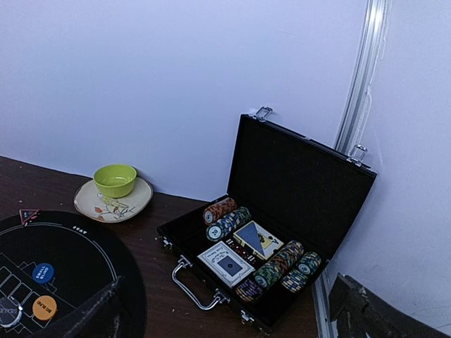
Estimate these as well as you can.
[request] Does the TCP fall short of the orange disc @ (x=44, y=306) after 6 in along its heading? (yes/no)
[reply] No
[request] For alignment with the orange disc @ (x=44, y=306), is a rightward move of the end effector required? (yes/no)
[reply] No
